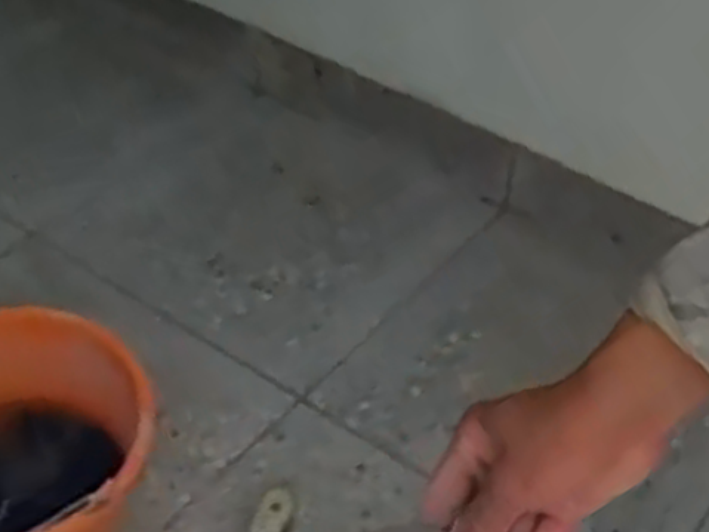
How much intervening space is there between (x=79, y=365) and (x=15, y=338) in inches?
2.36

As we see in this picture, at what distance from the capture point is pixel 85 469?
40.50 inches

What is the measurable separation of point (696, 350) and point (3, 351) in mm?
715

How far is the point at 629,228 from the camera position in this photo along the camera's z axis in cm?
135.0

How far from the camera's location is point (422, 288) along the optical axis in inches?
50.21

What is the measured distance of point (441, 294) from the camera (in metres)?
1.264

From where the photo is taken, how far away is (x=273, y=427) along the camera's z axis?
3.772ft

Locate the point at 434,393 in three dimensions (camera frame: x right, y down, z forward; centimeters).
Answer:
(8.3, 13.2, 117.1)

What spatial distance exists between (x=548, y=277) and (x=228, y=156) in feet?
1.465

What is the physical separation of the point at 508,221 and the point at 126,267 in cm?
44.6

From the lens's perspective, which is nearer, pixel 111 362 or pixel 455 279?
pixel 111 362

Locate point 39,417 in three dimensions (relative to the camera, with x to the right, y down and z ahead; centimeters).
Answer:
(-27.8, 13.4, 103.3)

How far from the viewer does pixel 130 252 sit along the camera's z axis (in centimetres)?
134.4

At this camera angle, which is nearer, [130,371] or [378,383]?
[130,371]

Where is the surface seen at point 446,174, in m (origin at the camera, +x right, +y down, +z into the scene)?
(0.112, -0.112, 1.374)

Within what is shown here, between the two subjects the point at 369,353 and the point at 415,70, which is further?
the point at 415,70

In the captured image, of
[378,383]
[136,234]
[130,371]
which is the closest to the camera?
[130,371]

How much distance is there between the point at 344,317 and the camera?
1.252 meters

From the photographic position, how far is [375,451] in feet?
3.694

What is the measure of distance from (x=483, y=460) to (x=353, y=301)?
2.271ft

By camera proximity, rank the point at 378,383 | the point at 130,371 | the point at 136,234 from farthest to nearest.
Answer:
the point at 136,234
the point at 378,383
the point at 130,371

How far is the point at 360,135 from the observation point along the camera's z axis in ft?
4.723

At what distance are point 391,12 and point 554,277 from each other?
37.9 cm
